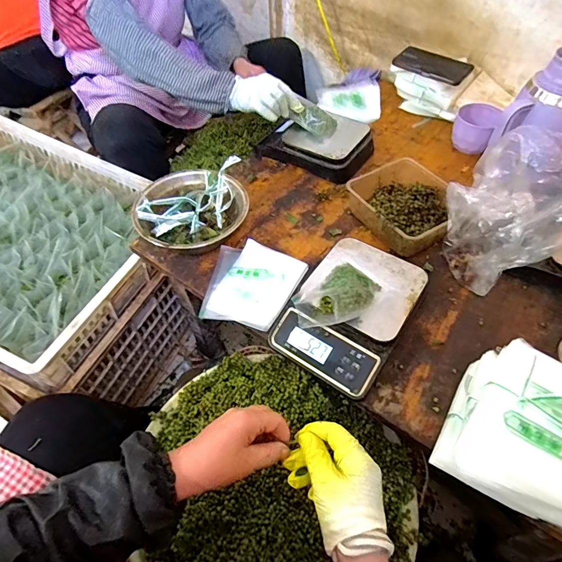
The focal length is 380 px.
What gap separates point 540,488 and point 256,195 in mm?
604

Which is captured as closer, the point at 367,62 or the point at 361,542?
the point at 361,542

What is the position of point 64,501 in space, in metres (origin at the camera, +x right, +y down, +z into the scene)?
(-0.181, 0.184, 0.316)

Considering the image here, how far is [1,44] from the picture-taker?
1212mm

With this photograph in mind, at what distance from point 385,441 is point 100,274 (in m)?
0.585

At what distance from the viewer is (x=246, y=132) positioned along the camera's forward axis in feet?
3.288

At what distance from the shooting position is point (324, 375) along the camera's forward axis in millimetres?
505

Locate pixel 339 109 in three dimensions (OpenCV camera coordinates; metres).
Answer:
(0.139, -0.410, 0.908)

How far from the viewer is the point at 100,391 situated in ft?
2.526

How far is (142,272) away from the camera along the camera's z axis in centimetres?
78.6

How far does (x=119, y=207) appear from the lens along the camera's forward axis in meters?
0.828

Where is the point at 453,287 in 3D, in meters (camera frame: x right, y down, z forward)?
(0.269, 0.010, 0.590)

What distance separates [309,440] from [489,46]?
89.5 centimetres

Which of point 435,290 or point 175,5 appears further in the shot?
point 175,5

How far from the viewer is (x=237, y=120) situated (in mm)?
1036

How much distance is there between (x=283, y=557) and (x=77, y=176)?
842 millimetres

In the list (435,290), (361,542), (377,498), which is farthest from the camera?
(435,290)

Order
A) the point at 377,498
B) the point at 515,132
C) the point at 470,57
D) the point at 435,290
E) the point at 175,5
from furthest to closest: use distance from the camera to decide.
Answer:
the point at 175,5 → the point at 470,57 → the point at 435,290 → the point at 515,132 → the point at 377,498

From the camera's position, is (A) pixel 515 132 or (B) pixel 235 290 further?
(B) pixel 235 290

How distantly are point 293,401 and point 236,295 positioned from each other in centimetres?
17.9

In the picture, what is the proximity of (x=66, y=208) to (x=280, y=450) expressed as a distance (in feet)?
2.313

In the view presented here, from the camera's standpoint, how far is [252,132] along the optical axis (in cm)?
100.0

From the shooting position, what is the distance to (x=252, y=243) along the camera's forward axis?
64.8 cm
